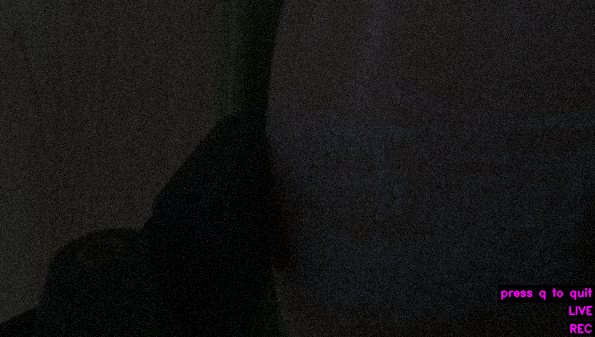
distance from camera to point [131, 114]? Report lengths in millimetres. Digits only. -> 158
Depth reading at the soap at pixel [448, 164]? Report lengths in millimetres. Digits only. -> 64
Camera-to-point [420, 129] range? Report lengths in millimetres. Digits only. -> 63
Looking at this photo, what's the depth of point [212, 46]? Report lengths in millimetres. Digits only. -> 147
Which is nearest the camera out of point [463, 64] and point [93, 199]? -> point [463, 64]
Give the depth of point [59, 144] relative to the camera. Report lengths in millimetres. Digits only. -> 167
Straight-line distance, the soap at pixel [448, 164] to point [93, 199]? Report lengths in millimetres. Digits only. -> 128
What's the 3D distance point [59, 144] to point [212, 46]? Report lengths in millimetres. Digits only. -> 55
